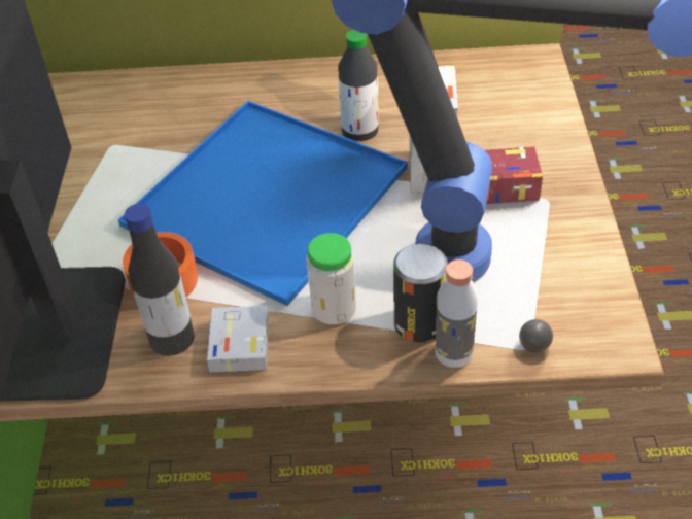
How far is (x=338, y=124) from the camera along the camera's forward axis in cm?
157.9

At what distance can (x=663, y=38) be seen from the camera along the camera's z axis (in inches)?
44.24

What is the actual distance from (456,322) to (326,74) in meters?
0.65

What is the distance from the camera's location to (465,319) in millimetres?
1176

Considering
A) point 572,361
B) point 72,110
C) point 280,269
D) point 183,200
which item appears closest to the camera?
point 572,361

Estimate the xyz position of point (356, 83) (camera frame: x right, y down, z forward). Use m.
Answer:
(0.016, -0.261, 1.465)

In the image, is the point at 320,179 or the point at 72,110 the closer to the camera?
the point at 320,179

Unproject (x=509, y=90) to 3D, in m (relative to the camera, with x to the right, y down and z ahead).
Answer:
(0.268, -0.278, 1.620)

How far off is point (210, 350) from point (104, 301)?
0.19m

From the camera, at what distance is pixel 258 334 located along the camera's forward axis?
4.130ft

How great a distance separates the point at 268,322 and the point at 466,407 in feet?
3.69

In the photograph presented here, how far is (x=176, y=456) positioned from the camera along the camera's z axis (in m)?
2.26

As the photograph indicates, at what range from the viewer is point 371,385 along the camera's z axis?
1.23 metres

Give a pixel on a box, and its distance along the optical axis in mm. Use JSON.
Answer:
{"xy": [514, 175], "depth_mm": 1406}

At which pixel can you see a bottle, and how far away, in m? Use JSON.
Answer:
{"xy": [456, 316], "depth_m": 1.169}

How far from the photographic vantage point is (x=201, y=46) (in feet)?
5.64

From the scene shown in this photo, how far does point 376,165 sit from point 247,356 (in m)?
0.41

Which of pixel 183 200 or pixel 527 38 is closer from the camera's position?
pixel 183 200

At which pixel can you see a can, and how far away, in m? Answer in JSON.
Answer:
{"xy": [417, 290], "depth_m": 1.192}

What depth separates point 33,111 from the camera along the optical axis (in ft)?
4.09

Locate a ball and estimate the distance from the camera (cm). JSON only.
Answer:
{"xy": [535, 336], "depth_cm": 122.3}
